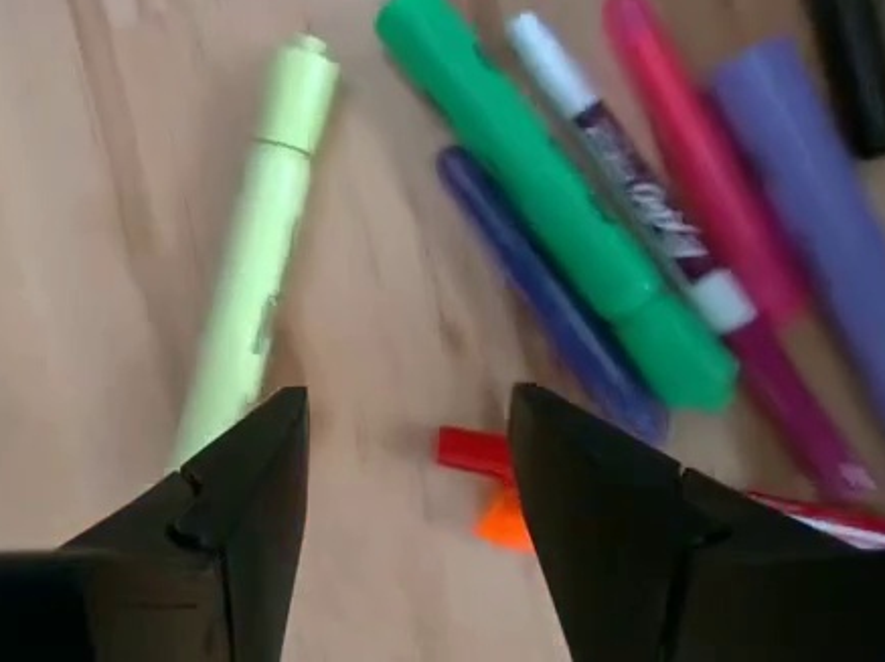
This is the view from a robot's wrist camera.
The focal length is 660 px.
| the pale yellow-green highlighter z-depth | 16cm |
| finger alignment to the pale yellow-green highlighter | 4cm to the left, 1cm up |
